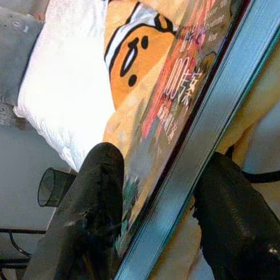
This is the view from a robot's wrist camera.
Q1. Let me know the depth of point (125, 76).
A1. 265 mm

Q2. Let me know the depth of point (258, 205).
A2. 66 mm

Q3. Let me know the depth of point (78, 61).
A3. 504 mm

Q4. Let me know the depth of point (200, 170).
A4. 77 mm

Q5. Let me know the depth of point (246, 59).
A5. 68 mm

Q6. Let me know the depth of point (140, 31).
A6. 259 mm

